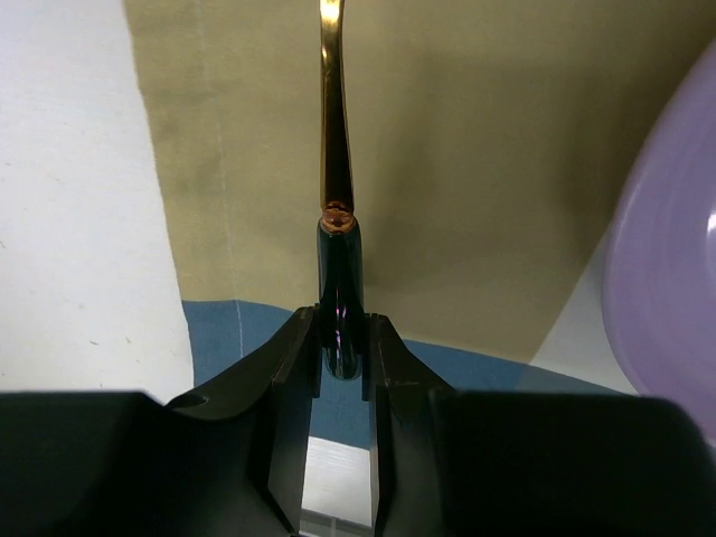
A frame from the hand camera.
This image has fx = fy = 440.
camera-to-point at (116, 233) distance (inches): 7.1
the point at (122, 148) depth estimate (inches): 5.9
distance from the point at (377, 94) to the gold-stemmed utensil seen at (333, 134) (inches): 0.8
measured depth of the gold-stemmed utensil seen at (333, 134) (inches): 4.4
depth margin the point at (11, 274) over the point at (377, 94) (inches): 3.8
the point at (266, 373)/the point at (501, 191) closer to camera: point at (266, 373)
